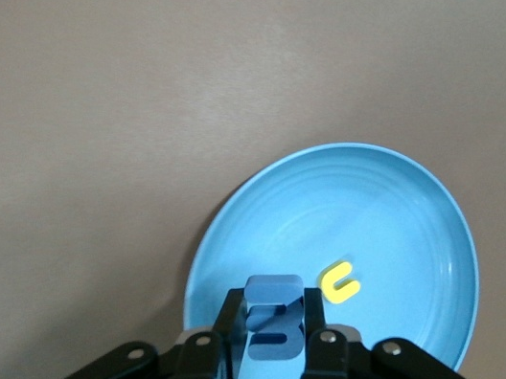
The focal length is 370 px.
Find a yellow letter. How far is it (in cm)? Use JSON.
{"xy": [339, 282], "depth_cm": 24.5}
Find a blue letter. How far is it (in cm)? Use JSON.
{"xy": [274, 329], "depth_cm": 14.6}
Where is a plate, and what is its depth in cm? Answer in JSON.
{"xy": [393, 218], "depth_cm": 25.6}
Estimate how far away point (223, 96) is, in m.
0.230
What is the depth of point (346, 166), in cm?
23.9
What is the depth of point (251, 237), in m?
0.227
